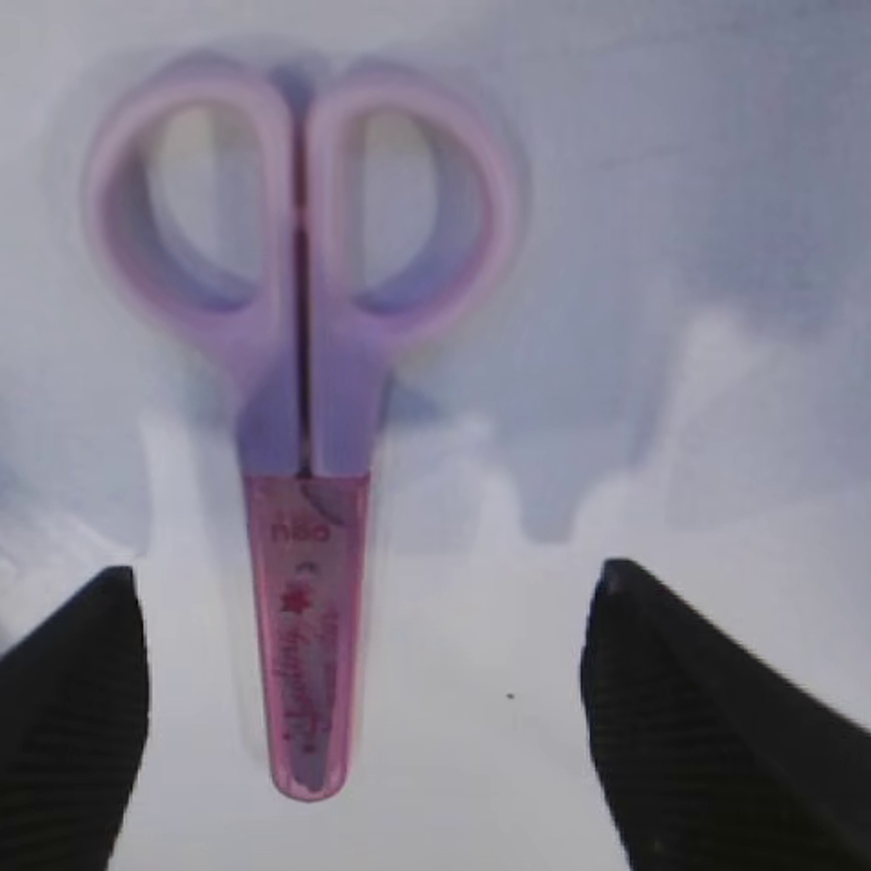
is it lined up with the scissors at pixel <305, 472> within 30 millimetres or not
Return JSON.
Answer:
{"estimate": true}
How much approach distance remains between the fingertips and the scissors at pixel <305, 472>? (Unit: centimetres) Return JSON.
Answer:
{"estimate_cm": 1.1}
